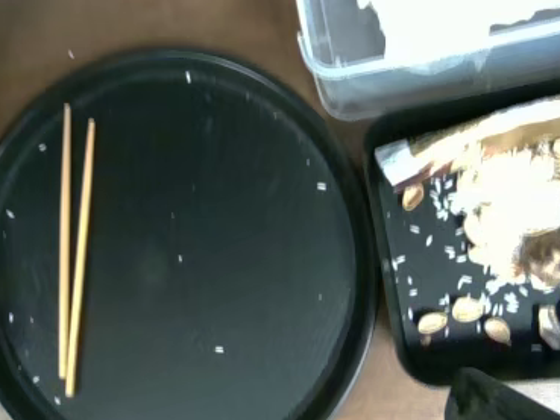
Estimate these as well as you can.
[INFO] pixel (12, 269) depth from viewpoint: 42.5 cm
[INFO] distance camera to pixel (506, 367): 34.6 cm
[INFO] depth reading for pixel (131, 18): 42.9 cm
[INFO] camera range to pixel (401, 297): 37.5 cm
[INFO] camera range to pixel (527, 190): 36.2 cm
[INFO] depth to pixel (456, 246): 37.1 cm
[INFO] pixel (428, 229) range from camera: 37.5 cm
